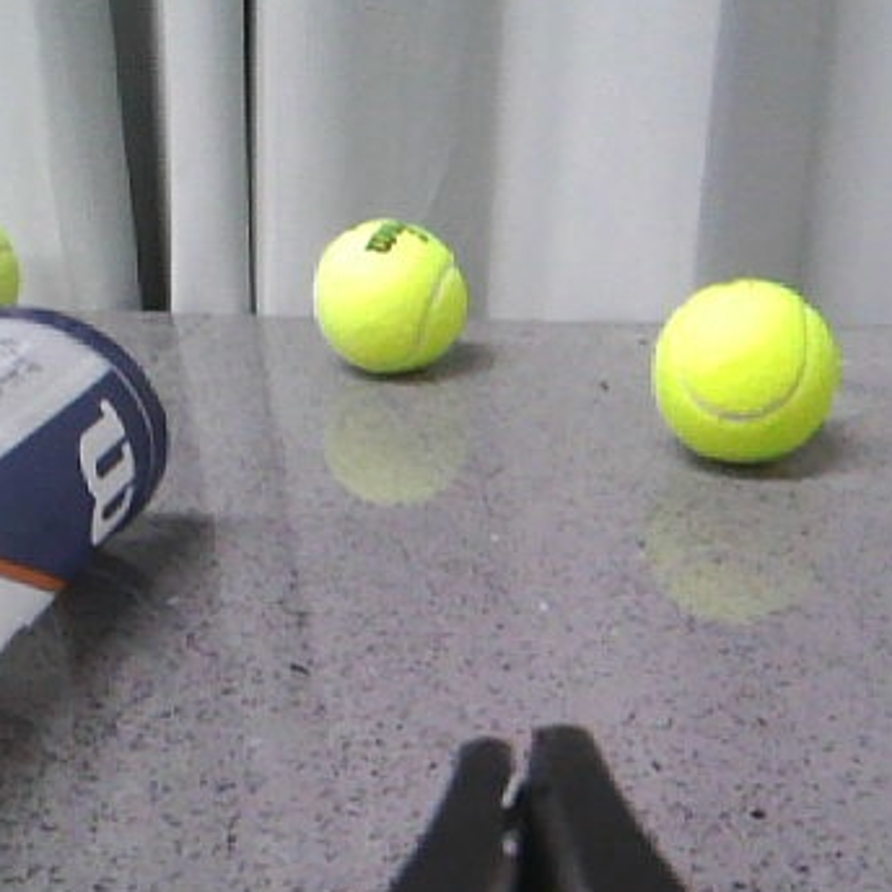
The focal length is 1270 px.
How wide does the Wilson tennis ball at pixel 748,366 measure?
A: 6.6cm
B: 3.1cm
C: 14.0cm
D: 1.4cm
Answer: A: 6.6cm
